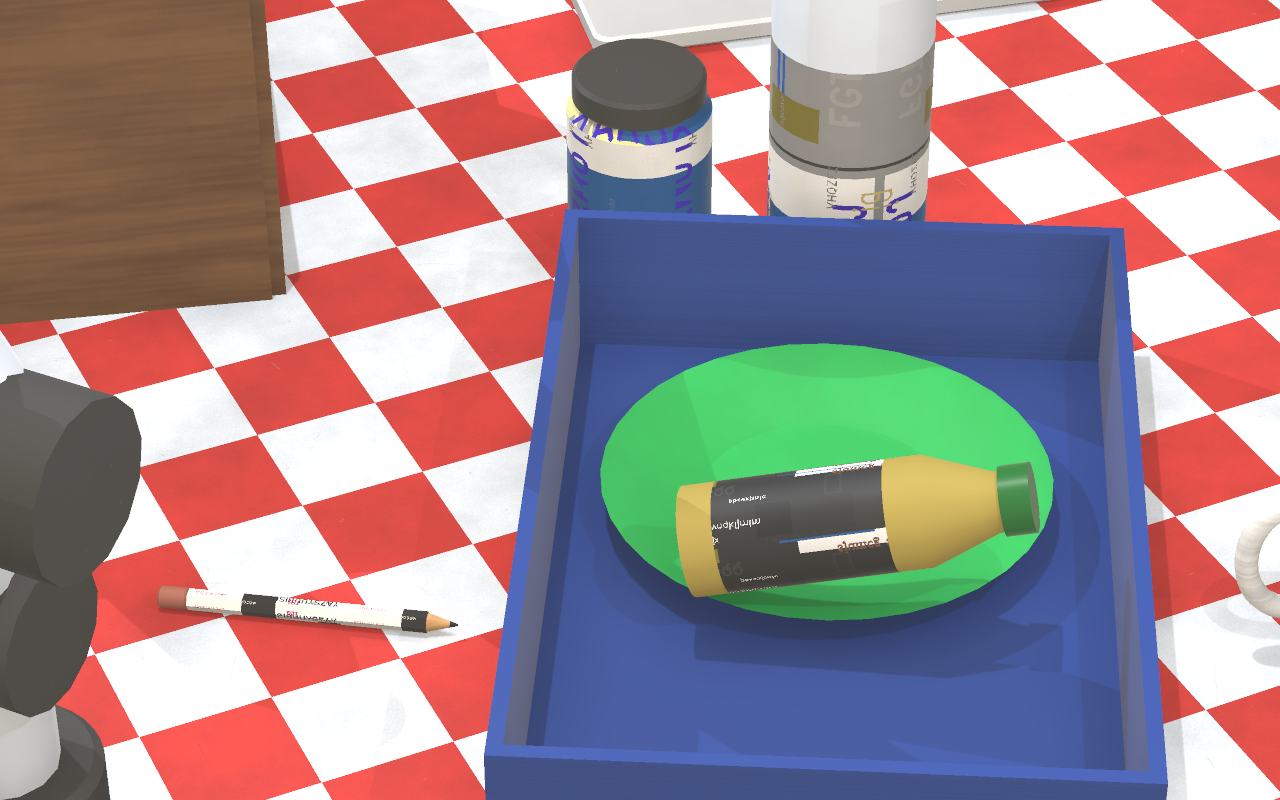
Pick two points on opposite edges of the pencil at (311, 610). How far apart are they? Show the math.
Real size ≈ 13.2 cm
Opposite edges: (157, 595), (457, 625)
Apparent size = √((457 - 157)² + (625 - 595)²) = 301 px
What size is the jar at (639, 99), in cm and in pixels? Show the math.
Real size ≈ 8.6 cm
Opposite edges: (638, 211), (640, 38)
Apparent size = √((640 - 638)² + (211 - 38)²) = 173 px
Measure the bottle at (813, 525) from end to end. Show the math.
Real size ≈ 15.1 cm
Opposite edges: (678, 542), (1037, 497)
Apparent size = √((1037 - 678)² + (542 - 497)²) = 362 px
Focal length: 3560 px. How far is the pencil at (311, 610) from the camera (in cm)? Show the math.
Depth = focal length · real size / apparent size = 3560 · 13.2 / 301 = 156.1 cm
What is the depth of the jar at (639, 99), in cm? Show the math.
Depth = focal length · real size / apparent size = 3560 · 8.6 / 173 = 177.0 cm
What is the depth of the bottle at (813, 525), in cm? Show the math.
Depth = focal length · real size / apparent size = 3560 · 15.1 / 362 = 148.5 cm
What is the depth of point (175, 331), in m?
1.718
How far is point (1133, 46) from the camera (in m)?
1.931
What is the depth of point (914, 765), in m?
1.357
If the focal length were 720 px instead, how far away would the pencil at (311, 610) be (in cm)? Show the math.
Depth = focal length · real size / apparent size = 720 · 13.2 / 301 = 31.6 cm
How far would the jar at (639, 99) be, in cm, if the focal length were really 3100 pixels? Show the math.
Depth = focal length · real size / apparent size = 3100 · 8.6 / 173 = 154.1 cm
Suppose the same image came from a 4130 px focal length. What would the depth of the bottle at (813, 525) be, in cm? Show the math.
Depth = focal length · real size / apparent size = 4130 · 15.1 / 362 = 172.3 cm
